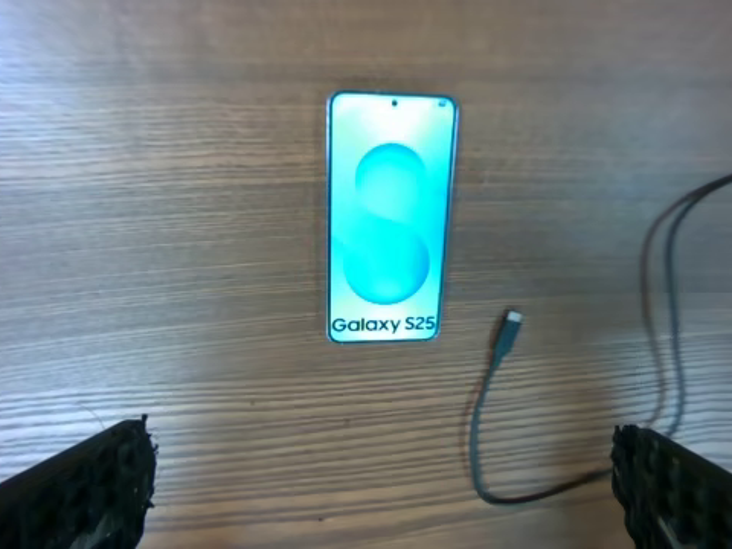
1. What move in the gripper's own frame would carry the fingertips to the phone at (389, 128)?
2mm left, 26mm up, 206mm forward.
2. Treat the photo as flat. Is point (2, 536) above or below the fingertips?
Below.
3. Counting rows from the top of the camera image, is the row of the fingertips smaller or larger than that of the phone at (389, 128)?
Larger.
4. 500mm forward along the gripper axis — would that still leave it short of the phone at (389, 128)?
No.
